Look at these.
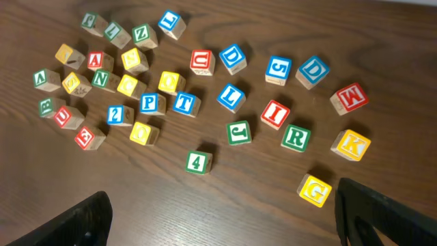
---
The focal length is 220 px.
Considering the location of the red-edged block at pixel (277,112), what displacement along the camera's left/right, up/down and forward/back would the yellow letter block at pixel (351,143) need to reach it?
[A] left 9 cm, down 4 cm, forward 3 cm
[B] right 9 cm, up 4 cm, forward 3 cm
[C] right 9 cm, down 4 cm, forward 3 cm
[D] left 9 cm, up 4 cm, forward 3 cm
[D] left 9 cm, up 4 cm, forward 3 cm
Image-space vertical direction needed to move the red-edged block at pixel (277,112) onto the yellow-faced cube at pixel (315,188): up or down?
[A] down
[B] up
[A] down
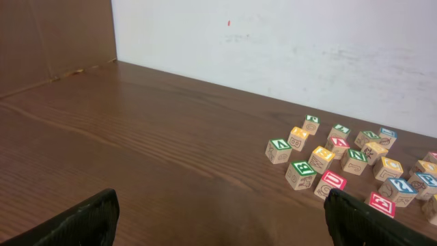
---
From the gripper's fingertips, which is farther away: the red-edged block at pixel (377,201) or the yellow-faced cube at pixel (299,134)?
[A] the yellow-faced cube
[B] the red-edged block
[A] the yellow-faced cube
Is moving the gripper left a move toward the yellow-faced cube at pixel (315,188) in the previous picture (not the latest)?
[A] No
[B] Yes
[A] No
